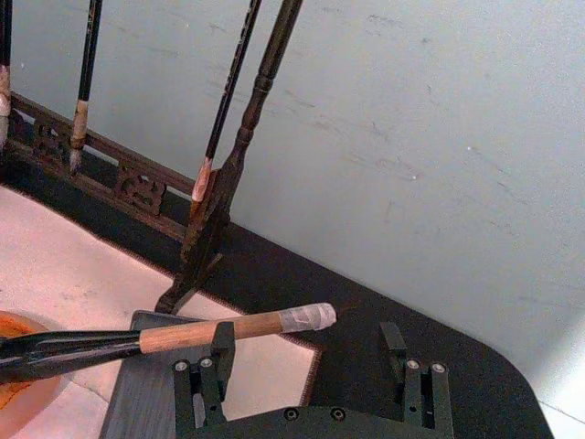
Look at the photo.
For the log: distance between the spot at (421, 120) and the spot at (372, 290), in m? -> 0.215m.
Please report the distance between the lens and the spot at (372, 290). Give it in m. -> 0.463m.
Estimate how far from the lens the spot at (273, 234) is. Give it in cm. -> 48.6cm.
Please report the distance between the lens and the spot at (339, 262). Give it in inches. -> 18.7in.
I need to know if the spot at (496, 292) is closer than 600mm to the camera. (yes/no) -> Yes.
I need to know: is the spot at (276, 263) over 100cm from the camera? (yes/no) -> No.
